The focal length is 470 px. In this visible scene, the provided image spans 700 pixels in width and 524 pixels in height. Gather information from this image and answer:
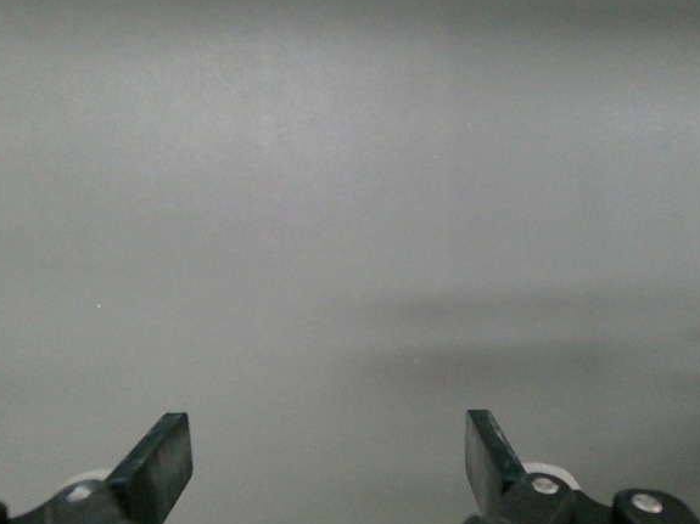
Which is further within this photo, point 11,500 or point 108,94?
point 11,500

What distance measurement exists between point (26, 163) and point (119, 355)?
0.844ft

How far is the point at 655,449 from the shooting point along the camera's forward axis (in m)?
0.604

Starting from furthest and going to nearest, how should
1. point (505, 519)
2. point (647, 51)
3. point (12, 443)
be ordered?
1. point (12, 443)
2. point (647, 51)
3. point (505, 519)

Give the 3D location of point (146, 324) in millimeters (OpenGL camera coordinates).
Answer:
(-255, -78, -594)

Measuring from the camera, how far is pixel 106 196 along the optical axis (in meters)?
0.569

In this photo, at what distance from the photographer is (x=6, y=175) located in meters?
0.569

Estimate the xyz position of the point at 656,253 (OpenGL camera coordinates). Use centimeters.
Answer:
(37.4, 1.0, -56.3)

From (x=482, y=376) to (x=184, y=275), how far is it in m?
0.393

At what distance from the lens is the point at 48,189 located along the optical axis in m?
0.570

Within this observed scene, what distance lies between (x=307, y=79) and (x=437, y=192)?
0.653ft

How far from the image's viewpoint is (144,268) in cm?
58.2

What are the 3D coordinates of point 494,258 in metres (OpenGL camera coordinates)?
(0.176, 0.004, -0.569)

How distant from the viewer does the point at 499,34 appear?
1.729ft

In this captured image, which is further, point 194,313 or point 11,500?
point 11,500

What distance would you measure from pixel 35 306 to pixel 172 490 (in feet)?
1.873

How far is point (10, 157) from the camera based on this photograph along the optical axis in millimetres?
565

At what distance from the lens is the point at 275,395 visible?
23.83 inches

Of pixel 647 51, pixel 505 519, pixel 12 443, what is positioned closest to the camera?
pixel 505 519

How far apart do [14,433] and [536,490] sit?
0.733 m

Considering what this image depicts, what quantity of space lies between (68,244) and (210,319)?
0.635ft

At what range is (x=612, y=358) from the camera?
1.922ft

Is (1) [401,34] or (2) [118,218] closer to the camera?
(1) [401,34]
